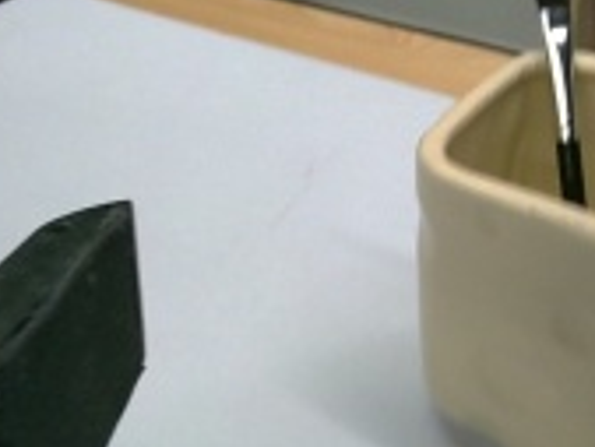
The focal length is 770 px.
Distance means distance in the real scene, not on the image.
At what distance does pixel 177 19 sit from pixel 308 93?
19.9 cm

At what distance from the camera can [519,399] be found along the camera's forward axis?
218 millimetres

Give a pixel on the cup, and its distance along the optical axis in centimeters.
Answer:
(579,286), 17.8 centimeters

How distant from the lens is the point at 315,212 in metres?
0.361

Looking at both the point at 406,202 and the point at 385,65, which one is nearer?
the point at 406,202

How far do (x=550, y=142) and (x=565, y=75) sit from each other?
0.098 ft

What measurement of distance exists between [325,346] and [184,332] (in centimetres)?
5.8

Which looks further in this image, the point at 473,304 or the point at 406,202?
the point at 406,202

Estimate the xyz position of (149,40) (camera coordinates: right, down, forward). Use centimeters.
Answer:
(-10.1, -12.6, 53.2)

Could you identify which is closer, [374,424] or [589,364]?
[589,364]

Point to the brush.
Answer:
(561, 93)

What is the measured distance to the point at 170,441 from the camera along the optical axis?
0.272 meters

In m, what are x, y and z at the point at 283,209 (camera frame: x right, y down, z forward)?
(-0.006, -0.007, 0.367)

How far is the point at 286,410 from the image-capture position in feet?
0.905

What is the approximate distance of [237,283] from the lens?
0.330m

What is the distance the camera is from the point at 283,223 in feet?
1.173

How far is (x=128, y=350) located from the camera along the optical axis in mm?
93

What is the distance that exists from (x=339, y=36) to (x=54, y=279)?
0.489 meters

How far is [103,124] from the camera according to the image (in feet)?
1.471
